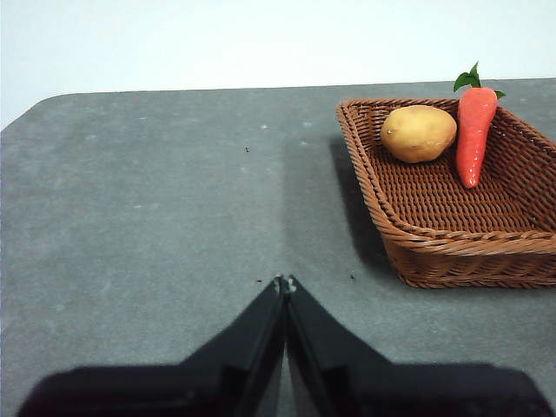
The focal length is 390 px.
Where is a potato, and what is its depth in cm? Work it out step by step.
Location: (415, 132)
Opposite edges: (380, 134), (454, 134)
Apparent size = 454 - 380 = 74 px
Actual size: about 8.0 cm
Distance from the camera = focal length * actual size / apparent size = 390 * 8.0 / 74 = 42.2 cm
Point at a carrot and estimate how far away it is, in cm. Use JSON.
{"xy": [479, 100], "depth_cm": 44.5}
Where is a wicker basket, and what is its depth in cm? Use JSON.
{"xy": [450, 234], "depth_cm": 25.9}
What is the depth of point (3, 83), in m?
0.683
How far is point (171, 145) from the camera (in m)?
0.518
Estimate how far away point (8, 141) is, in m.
0.525
